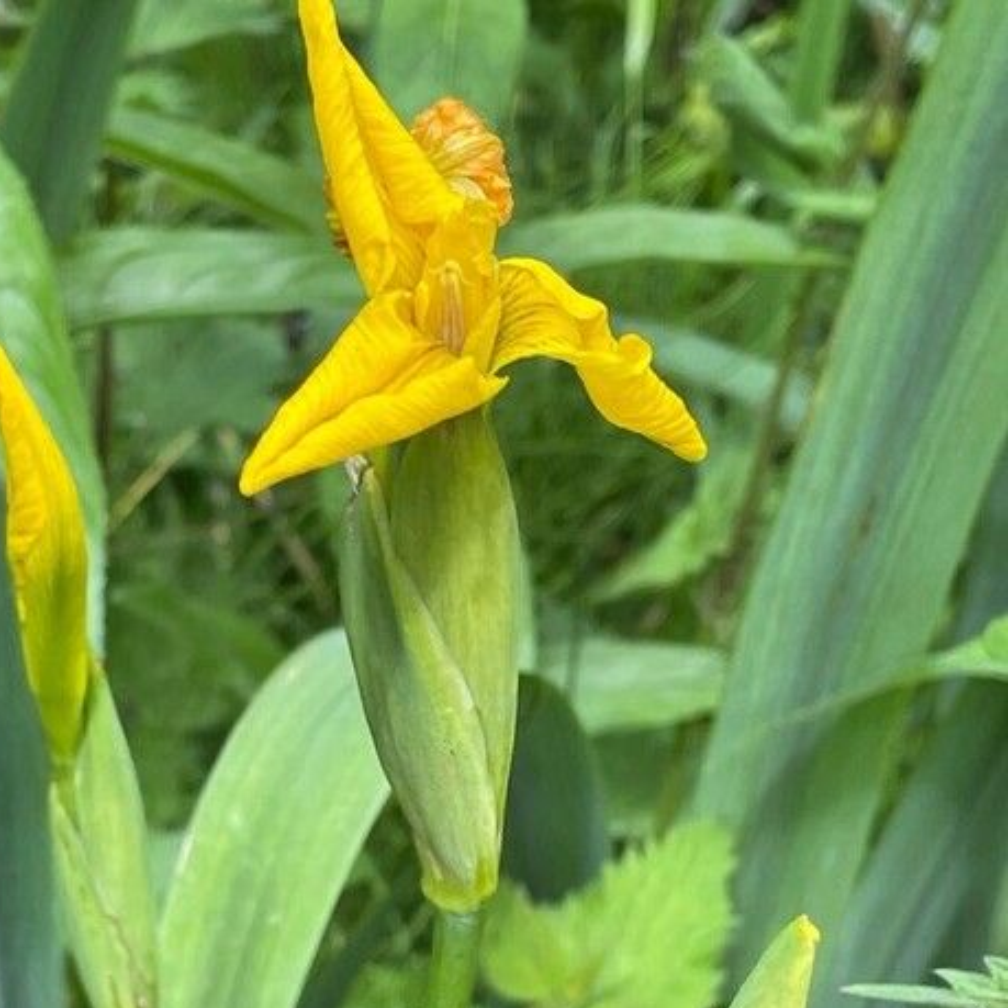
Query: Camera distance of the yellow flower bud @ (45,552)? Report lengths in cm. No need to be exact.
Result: roughly 35 centimeters
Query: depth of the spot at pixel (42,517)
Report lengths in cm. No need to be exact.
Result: roughly 35 centimeters
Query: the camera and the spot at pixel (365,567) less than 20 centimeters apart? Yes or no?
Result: no
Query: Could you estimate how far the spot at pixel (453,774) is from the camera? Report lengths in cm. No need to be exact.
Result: roughly 35 centimeters
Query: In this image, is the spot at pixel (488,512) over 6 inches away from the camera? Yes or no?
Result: yes
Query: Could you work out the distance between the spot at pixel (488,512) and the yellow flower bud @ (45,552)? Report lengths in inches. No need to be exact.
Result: roughly 2 inches
